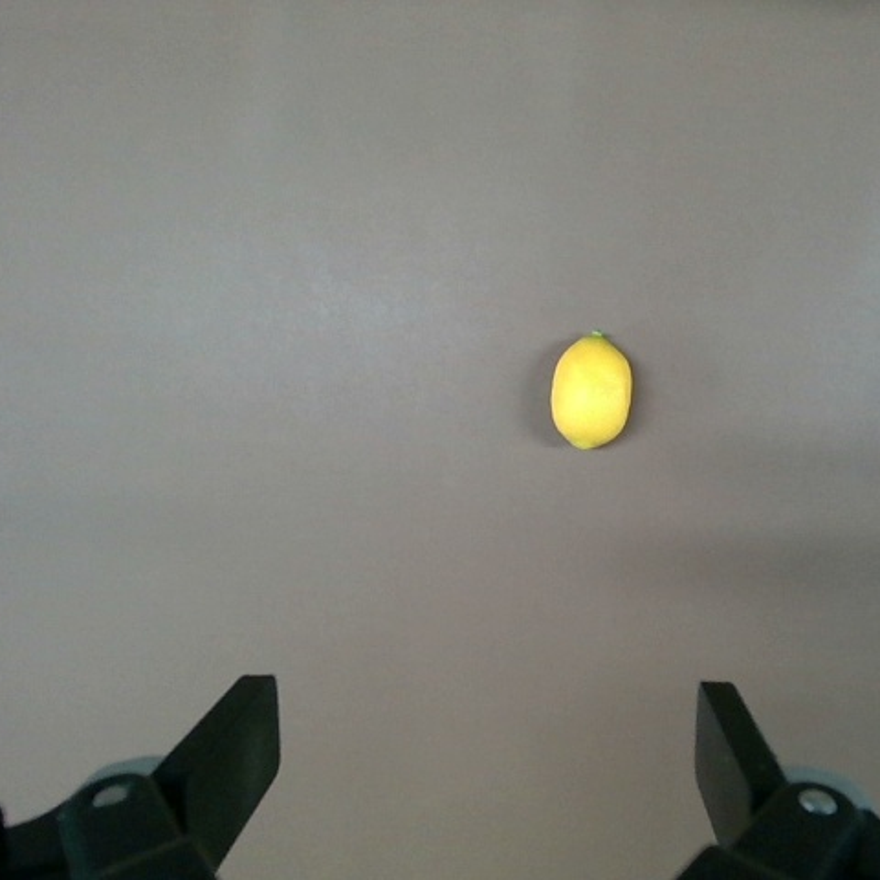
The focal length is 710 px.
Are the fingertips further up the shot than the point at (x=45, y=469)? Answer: no
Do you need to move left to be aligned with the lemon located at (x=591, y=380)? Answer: no
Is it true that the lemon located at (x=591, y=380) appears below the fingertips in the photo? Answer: no
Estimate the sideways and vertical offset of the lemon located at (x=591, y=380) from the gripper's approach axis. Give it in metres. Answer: right 0.053 and up 0.080
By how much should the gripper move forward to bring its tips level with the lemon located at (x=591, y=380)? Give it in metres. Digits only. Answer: 0.385
